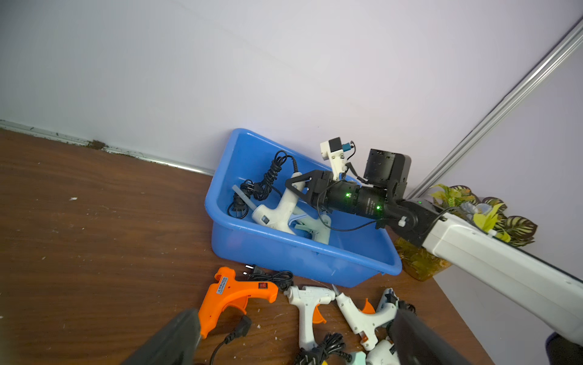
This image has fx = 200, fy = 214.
Robot, how far are your fingertips from the orange trigger at (x=316, y=320)? Answer in millimetres. About 326 millimetres.
Robot, how far are your fingertips from the big white glue gun at (x=306, y=298)? Answer in millimetres. About 318 millimetres.
Robot, how far are your fingertips from the orange glue gun at (x=229, y=293)? Answer in millimetres. About 263 millimetres.
